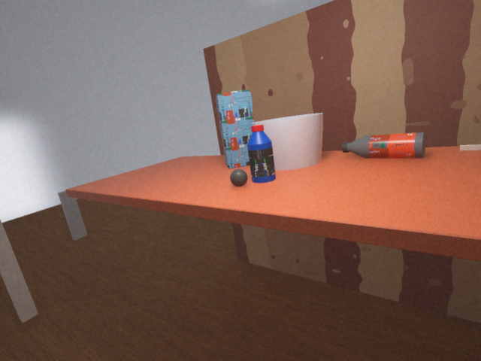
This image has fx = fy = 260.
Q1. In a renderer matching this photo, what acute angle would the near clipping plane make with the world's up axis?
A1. About 14 degrees.

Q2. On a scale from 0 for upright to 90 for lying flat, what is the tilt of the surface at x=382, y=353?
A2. About 90 degrees.

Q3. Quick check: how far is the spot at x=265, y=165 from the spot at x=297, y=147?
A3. About 13.5 centimeters.

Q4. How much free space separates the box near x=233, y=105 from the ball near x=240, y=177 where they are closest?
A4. About 21.3 centimeters.

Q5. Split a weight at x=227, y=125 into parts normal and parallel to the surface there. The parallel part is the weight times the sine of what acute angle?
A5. About 90 degrees.

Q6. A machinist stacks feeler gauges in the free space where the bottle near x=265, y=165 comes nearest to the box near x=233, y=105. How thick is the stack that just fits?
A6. About 18.4 centimeters.

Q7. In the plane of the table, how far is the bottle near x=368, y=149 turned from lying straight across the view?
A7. About 41 degrees.

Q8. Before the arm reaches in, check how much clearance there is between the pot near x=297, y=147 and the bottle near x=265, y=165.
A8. About 5.4 centimeters.

